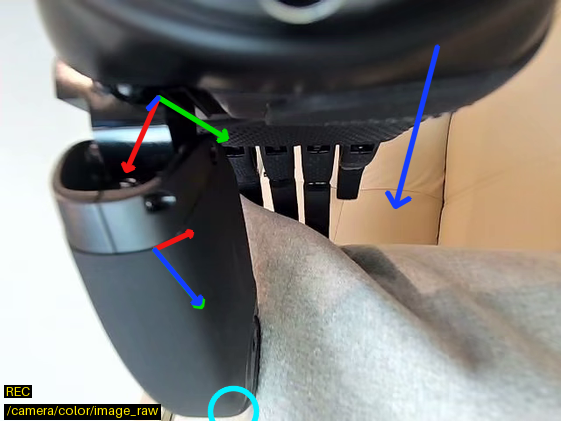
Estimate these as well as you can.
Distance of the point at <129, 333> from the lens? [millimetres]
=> 61
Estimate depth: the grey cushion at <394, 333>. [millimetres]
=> 87
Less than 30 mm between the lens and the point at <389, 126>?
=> No.
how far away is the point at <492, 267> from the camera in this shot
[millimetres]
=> 101
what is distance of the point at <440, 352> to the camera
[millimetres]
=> 84
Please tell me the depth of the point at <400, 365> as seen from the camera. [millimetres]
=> 83
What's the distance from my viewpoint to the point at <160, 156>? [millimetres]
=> 54
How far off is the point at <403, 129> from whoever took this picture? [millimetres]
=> 70
